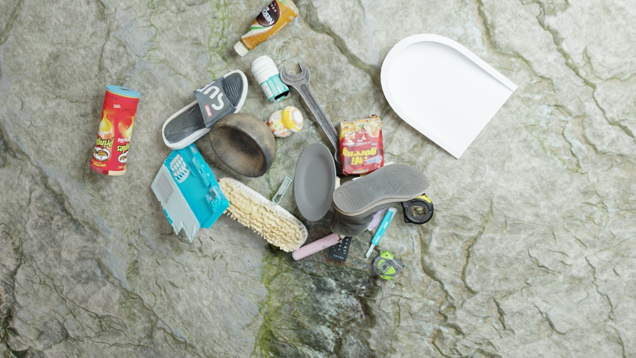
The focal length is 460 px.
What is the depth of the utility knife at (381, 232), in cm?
108.5
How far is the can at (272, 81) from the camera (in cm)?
105.3
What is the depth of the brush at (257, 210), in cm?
112.5
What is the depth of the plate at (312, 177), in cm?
103.9
